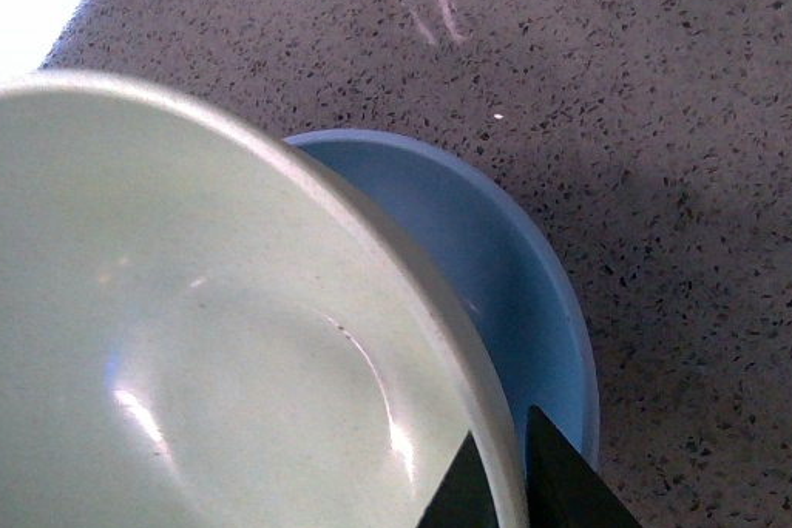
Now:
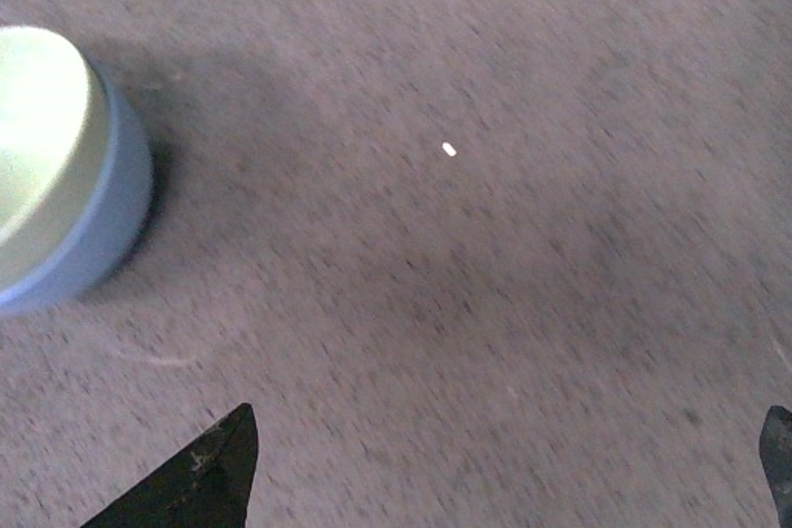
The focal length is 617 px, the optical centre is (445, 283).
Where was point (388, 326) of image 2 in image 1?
out of view
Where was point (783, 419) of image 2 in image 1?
on the gripper
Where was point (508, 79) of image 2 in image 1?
out of view
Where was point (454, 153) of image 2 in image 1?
out of view
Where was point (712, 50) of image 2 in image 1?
out of view
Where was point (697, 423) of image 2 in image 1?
out of view
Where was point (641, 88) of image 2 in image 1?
out of view
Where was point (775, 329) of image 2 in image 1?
out of view
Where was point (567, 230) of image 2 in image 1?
out of view
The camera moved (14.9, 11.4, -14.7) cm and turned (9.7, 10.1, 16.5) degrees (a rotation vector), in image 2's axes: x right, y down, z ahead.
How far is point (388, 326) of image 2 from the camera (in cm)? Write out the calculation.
In image 1: out of view, so can't triangulate
Depth by eye ≈ 27.2 cm
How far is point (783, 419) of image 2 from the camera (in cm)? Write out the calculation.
In image 1: it moves with the camera, so can't triangulate
Depth by eye ≈ 9.5 cm
